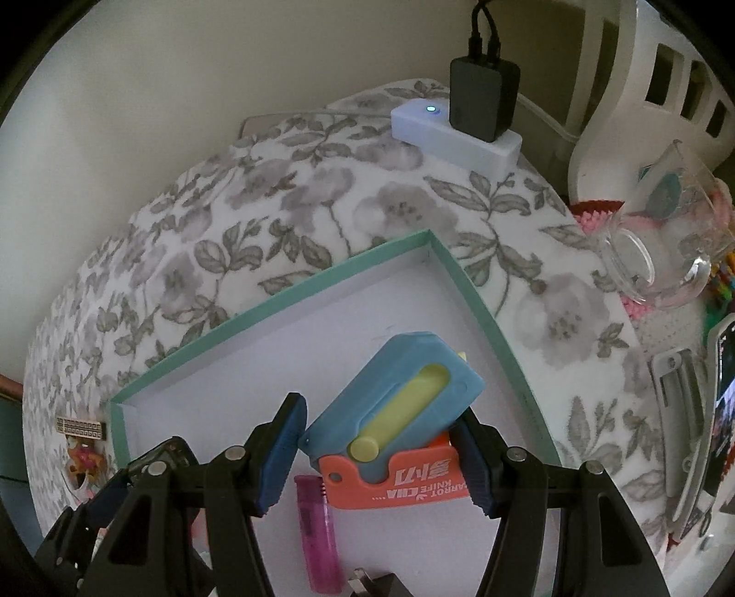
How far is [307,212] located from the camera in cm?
21.0

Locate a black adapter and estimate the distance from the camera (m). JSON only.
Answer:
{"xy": [460, 128], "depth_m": 0.177}

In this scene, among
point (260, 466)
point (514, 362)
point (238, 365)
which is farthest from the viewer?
point (238, 365)

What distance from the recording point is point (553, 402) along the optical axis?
0.442ft

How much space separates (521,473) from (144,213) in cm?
47.8

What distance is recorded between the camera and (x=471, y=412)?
0.308ft

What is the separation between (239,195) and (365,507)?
0.914 feet

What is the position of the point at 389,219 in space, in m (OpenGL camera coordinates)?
(0.012, 0.075, -0.194)

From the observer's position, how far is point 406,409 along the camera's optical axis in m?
0.091

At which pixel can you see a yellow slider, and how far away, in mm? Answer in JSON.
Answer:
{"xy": [395, 400], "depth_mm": 91}

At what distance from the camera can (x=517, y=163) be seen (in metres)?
0.192

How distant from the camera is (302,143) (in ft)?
0.824

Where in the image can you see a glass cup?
(653, 266)

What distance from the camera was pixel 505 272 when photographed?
166 mm

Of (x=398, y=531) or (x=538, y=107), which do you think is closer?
(x=398, y=531)

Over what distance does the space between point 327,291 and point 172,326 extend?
0.153 metres

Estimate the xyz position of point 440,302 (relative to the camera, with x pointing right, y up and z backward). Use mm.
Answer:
(40, 12, -164)

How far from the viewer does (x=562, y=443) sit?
125mm

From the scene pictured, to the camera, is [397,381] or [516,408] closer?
[397,381]

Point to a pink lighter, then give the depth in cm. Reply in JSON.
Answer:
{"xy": [317, 533], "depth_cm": 12.2}

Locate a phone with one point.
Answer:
(726, 391)

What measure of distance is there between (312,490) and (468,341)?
0.390 feet
